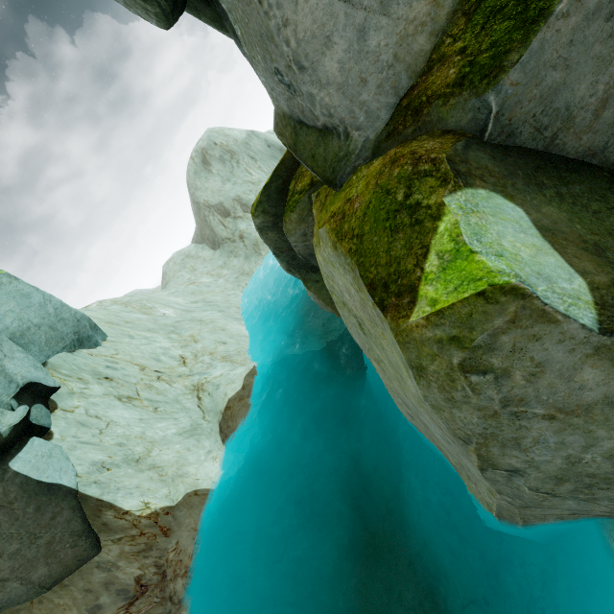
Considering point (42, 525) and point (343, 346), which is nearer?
point (42, 525)

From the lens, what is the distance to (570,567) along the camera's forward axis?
5.60 meters

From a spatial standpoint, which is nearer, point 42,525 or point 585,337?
point 585,337

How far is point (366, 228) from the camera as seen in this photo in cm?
409

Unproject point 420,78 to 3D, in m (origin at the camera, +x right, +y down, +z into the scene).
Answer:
(1.52, -3.06, 4.11)

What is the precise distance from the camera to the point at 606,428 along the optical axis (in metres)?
3.28

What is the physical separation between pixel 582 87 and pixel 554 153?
65 cm

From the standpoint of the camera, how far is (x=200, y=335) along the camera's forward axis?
855 inches

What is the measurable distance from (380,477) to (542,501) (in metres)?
8.76

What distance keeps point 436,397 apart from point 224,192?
38541mm

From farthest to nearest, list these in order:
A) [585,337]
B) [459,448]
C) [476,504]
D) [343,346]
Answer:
[343,346]
[476,504]
[459,448]
[585,337]

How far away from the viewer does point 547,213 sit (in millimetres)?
3373

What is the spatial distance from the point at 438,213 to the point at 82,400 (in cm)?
1813

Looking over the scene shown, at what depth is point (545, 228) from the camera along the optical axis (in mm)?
3242

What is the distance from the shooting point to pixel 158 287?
6169cm

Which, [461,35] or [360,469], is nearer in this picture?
[461,35]

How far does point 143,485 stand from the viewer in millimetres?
13859

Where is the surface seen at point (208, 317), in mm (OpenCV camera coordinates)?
(-7602, 779, 23734)

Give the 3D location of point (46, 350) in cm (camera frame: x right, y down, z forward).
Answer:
(-1310, 220, 1544)

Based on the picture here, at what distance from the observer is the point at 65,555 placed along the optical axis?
1104 cm

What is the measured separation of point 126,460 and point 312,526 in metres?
9.03

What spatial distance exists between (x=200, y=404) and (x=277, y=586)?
8954 mm

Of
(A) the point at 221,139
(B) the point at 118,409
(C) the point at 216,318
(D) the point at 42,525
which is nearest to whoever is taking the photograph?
(D) the point at 42,525
